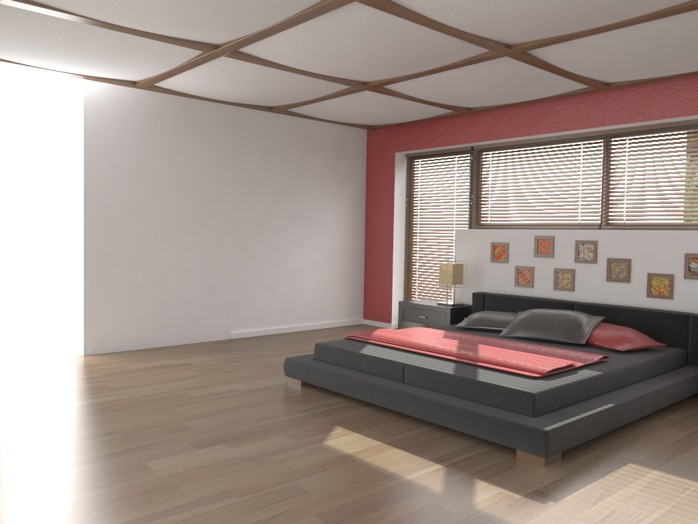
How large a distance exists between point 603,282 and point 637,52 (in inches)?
80.2

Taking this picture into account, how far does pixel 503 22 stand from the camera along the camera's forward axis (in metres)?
3.42

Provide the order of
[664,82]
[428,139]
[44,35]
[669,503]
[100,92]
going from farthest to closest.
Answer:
1. [428,139]
2. [100,92]
3. [664,82]
4. [44,35]
5. [669,503]

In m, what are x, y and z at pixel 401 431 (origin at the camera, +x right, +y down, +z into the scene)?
(0.30, 0.97, 3.45)

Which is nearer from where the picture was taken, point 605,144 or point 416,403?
point 416,403

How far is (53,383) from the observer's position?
14.4 ft

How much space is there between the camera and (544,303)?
542cm

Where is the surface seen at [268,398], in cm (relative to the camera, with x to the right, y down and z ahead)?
(-55, 92, 411)

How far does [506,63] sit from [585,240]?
5.97 feet

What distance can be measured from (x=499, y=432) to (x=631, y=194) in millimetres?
3144

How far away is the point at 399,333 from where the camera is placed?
4670mm

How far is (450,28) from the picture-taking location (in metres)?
3.62

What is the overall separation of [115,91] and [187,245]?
156cm

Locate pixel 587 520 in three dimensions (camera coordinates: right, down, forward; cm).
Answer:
(95, 103, 240)

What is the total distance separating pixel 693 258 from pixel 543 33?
7.37 feet

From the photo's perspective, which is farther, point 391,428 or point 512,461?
point 391,428

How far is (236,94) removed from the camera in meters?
5.27

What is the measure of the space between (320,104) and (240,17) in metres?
2.39

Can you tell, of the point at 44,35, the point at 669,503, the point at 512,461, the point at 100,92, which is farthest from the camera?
the point at 100,92

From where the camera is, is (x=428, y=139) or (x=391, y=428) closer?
(x=391, y=428)

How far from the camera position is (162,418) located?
3.61 meters

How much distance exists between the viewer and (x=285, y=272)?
22.3 ft

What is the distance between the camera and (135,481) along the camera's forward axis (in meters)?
2.70
